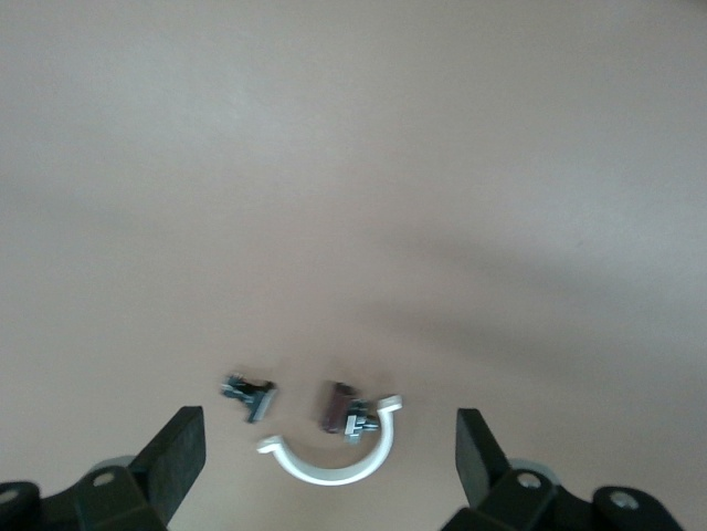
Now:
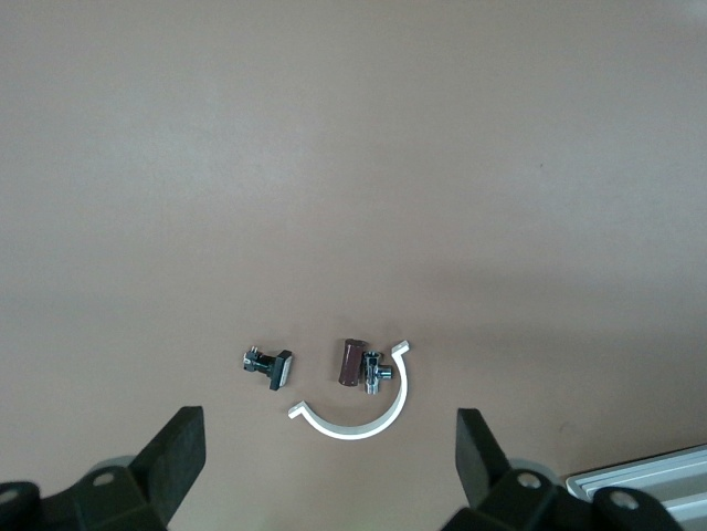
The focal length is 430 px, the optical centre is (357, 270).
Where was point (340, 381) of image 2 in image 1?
[322, 423]
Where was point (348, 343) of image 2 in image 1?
[336, 389]
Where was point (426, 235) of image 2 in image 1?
[443, 291]
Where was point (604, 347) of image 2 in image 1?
[599, 437]
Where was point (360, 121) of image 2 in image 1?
[397, 157]
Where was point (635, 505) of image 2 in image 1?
on the gripper
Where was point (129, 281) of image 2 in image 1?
[113, 280]
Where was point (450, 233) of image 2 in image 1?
[467, 295]
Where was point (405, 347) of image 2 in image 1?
[397, 405]
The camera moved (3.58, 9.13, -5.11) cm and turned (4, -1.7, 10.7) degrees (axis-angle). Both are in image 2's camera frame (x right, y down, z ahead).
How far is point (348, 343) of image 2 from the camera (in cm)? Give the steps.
In image 1: (336, 389)
Lens distortion: small
Without the rotation = (336, 389) rotated by (-4, 1.7, -10.7) degrees = (374, 422)
Shift in y = 422 - 343 = 79 px
Pixels from centre = 422 - 270 = 152 px
Depth = (focal length * move down - pixels from centre * move ahead) / shift = (430 * 9.13 - 152 * (-5.11)) / 79 = (3925.9 - (-776.72)) / 79 = 4702.62 / 79 = 59.5 cm
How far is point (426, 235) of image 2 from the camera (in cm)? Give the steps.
In image 1: (443, 291)
Lens distortion: small
Without the rotation = (443, 291) rotated by (-4, 1.7, -10.7) degrees = (462, 304)
Shift in y = 304 - 235 = 69 px
Pixels from centre = 304 - 270 = 34 px
Depth = (focal length * move down - pixels from centre * move ahead) / shift = (430 * 9.13 - 34 * (-5.11)) / 69 = (3925.9 - (-173.74)) / 69 = 4099.64 / 69 = 59.4 cm
